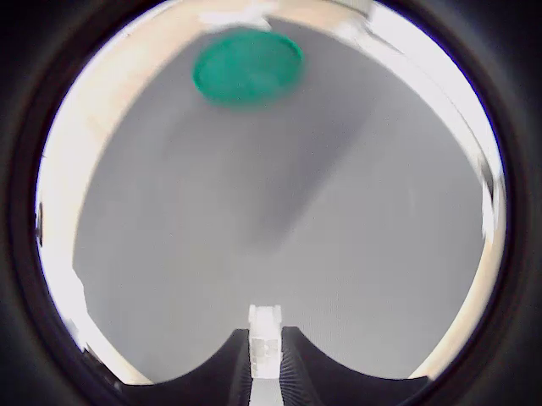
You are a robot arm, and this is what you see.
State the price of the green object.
Can't tell from the photo.
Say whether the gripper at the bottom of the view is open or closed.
It looks closed.
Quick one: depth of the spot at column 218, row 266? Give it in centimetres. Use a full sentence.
Measured from the camera, the spot at column 218, row 266 is 13.9 cm away.
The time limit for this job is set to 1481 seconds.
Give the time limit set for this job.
The time limit is 1481 seconds.
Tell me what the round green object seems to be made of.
It seems to be made of plastic.
